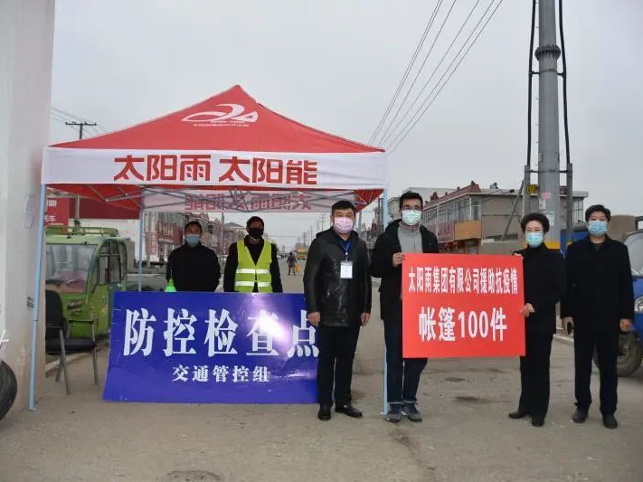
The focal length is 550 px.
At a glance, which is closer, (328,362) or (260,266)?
(328,362)

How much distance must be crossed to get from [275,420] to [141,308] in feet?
5.89

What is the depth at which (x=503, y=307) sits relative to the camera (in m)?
5.09

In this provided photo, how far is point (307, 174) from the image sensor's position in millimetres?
5461

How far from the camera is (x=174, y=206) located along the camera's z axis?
29.2 feet

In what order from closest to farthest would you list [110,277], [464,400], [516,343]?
[516,343] → [464,400] → [110,277]

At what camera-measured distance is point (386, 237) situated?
5097 millimetres

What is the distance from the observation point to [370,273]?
5.22 metres

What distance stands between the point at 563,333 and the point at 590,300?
6.51 meters

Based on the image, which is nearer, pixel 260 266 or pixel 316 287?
pixel 316 287

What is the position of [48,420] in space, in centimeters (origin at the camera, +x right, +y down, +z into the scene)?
(-247, 162, 501)

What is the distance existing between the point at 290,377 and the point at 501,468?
7.62 feet

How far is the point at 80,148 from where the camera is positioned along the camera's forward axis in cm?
542

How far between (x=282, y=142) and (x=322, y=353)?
214 centimetres

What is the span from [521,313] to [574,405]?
4.75 ft

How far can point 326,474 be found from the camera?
152 inches

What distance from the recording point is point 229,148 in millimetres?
5567

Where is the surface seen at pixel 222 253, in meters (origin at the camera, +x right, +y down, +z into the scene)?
(-4.02, 0.51, 22.36)

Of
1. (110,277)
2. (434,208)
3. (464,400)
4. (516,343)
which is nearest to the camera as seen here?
(516,343)

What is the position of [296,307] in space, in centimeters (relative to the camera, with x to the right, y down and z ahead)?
(-26, 69, 575)

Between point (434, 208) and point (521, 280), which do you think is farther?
point (434, 208)

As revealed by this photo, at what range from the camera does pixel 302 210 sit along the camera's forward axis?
9086mm

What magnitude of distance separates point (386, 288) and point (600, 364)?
2056mm
